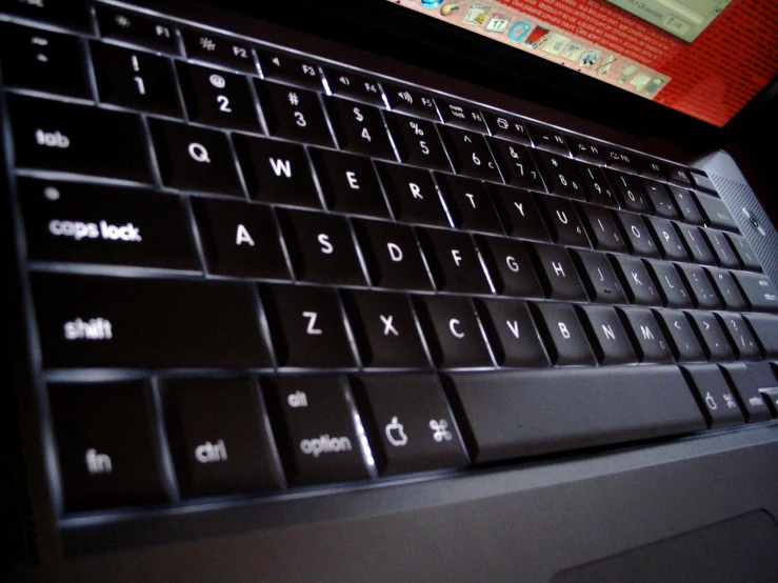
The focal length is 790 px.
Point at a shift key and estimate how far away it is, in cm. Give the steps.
Position in the image: (146, 323)
Edges: (37, 317), (258, 329)
Apparent size = √((258 - 37)² + (329 - 317)²) = 221 px
Actual size ≈ 3.4 cm
Distance from the camera = focal length · actual size / apparent size = 790 · 3.4 / 221 = 12.2 cm
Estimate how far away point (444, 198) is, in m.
0.178
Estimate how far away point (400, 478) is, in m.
0.132
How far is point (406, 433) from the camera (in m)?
0.135
